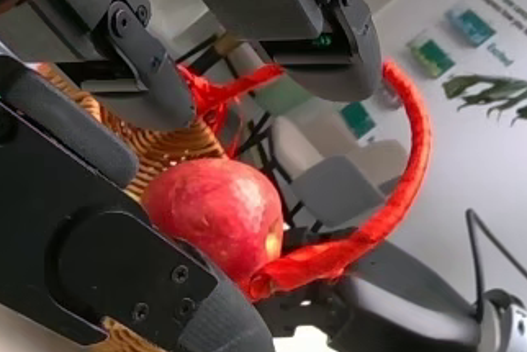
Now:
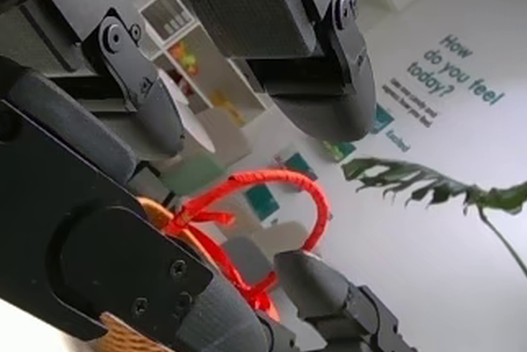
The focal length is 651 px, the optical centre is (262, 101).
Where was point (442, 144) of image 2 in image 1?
out of view
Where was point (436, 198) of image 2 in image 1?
out of view
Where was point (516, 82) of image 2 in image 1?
out of view
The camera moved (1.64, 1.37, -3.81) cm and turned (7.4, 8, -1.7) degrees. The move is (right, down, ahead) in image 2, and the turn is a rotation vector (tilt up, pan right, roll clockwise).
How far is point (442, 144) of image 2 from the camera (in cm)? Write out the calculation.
Match in image 1: out of view, so can't triangulate
Depth by eye ≈ 330.1 cm
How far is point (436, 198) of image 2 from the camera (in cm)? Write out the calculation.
Match in image 1: out of view, so can't triangulate
Depth by eye ≈ 195.5 cm
